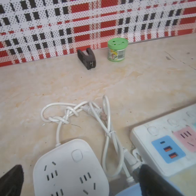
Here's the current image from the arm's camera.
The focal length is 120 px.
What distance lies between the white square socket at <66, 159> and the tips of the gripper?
~100 mm
